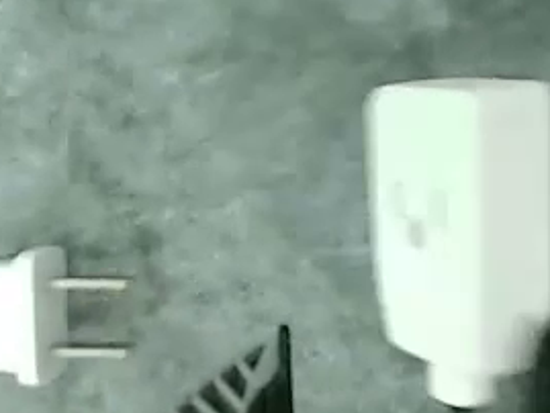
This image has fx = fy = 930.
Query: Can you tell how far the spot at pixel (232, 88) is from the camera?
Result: 6 in
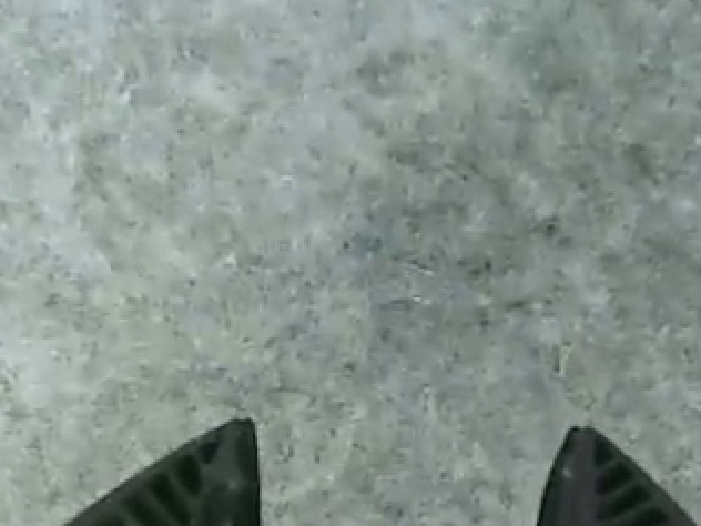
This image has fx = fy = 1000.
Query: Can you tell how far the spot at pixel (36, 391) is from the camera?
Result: 7 in
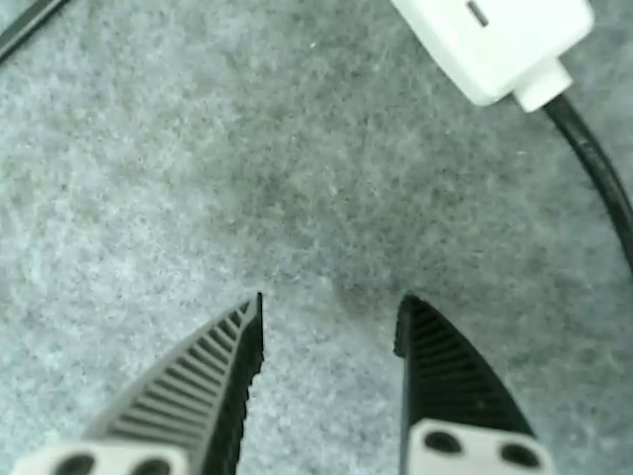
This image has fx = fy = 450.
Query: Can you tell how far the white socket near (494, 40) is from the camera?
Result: 3 in
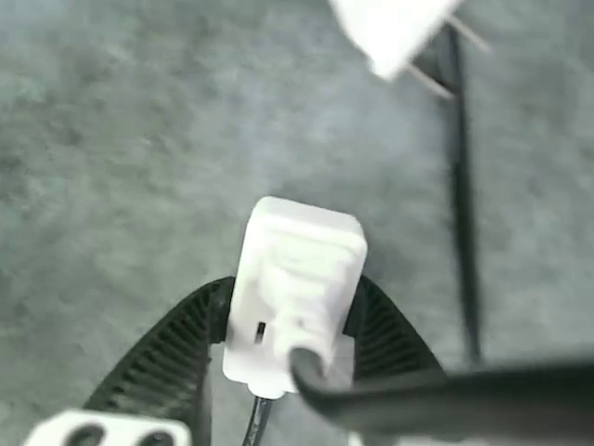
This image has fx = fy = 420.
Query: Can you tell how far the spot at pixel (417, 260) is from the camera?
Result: 5 in
